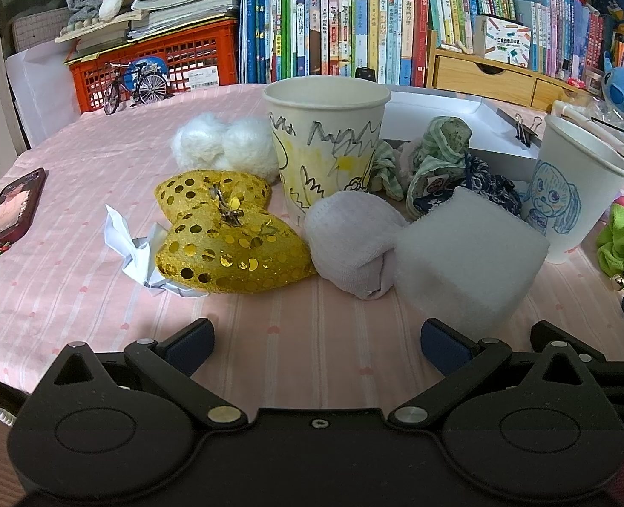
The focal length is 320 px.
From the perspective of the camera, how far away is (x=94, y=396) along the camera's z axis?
2.21 inches

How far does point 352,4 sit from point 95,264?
60.4 cm

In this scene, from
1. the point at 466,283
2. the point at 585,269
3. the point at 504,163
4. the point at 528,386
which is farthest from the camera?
the point at 504,163

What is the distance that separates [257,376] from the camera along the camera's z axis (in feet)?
0.452

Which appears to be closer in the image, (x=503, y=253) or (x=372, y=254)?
(x=503, y=253)

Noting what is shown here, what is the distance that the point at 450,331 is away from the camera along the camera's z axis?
112 mm

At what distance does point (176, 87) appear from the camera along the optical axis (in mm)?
521

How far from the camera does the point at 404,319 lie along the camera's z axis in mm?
160

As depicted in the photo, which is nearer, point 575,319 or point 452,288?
point 452,288

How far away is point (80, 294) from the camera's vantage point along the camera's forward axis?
169 millimetres

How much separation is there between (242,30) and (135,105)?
0.820 feet

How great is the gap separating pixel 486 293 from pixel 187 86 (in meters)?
0.616

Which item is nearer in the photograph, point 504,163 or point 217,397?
point 217,397

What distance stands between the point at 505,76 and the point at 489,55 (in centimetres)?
5.6

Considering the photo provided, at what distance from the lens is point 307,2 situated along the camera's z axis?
458 mm

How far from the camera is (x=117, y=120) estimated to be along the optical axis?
44.9cm

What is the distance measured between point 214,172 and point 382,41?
528mm

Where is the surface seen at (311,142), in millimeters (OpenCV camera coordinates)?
(0, -60, 165)

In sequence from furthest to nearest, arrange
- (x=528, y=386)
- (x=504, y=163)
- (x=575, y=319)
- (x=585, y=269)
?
(x=504, y=163)
(x=585, y=269)
(x=575, y=319)
(x=528, y=386)

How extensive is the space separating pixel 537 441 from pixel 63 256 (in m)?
0.288

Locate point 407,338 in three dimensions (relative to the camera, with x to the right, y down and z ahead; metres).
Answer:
(0.048, 0.043, 0.152)

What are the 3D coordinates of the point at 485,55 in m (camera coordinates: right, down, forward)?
(0.352, -0.403, 0.486)

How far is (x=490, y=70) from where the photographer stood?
502 mm
